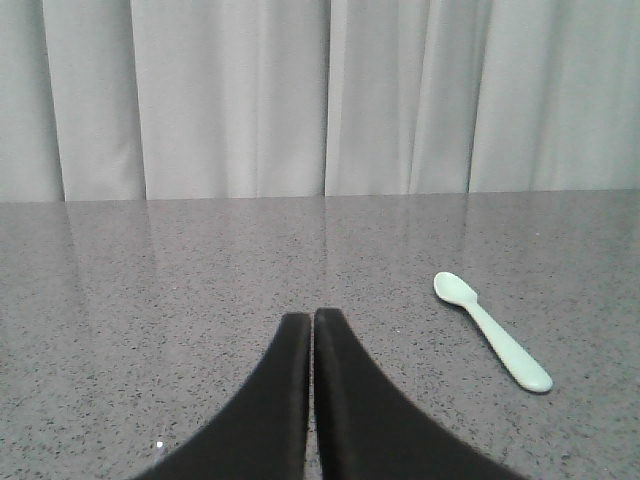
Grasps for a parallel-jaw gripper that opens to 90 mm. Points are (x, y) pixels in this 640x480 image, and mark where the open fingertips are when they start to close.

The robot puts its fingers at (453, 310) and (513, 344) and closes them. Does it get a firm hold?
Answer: No

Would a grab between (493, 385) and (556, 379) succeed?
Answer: No

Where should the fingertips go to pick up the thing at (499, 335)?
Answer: [[460, 327], [504, 325]]

